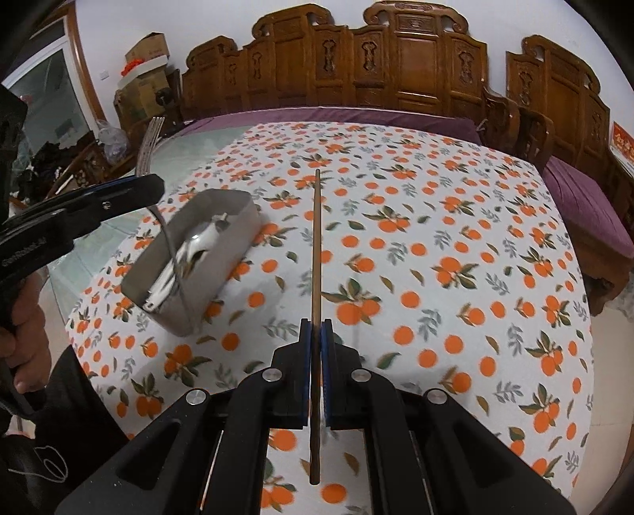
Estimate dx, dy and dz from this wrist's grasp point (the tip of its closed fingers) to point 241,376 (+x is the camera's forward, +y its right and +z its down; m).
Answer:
(0.089, -0.075, 0.072)

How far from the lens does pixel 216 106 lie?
4.580 ft

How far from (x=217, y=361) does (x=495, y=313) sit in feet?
1.017

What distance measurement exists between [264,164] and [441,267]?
410 millimetres

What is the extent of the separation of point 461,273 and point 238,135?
28.39 inches

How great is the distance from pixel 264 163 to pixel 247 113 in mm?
1098

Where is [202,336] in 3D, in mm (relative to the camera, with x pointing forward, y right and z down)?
(252, -129, 79)

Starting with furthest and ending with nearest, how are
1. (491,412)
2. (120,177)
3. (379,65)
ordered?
(120,177), (379,65), (491,412)

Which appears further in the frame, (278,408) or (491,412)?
(491,412)

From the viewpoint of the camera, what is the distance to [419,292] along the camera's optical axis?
0.821 feet

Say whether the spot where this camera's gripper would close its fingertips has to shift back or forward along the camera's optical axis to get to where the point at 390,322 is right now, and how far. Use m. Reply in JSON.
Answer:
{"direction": "forward", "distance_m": 0.105}

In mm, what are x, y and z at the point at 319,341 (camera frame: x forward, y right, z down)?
(111, 2, 35)

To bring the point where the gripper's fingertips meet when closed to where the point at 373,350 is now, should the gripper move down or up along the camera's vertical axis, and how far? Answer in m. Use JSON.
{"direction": "down", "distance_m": 0.042}

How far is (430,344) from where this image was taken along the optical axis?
0.696ft

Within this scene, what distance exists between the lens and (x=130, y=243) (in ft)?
1.300

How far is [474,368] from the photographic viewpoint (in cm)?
18.7

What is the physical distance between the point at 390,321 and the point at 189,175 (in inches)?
23.05

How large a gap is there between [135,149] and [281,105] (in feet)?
3.929

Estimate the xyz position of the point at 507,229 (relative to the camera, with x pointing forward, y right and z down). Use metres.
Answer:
(0.286, 0.295, -0.058)

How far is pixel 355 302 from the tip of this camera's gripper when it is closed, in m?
0.132

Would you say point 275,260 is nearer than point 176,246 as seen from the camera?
Yes

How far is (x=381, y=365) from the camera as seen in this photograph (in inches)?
8.24

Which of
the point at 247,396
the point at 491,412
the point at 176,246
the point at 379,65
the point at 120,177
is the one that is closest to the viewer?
the point at 247,396

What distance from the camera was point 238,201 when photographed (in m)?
0.345

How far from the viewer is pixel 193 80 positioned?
1.315 m

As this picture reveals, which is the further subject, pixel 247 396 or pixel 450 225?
pixel 450 225

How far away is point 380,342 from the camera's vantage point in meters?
0.223
